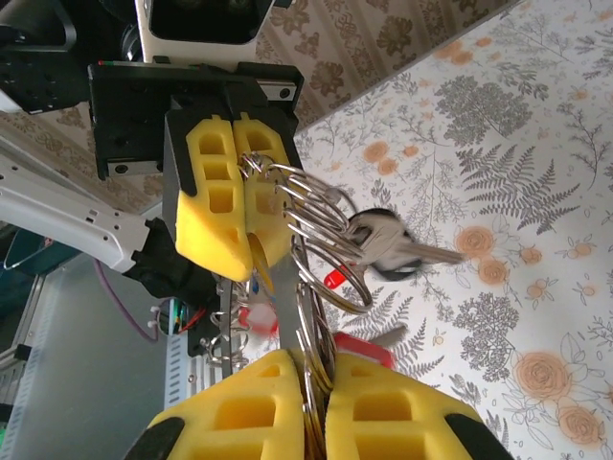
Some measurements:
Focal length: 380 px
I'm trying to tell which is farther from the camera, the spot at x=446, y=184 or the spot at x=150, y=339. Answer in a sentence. The spot at x=150, y=339 is farther.
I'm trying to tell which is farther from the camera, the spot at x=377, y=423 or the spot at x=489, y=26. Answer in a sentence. The spot at x=489, y=26 is farther.
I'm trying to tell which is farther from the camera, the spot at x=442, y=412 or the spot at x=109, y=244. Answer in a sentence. The spot at x=109, y=244 is farther.
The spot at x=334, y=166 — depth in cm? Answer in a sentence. It's about 59.4 centimetres away.
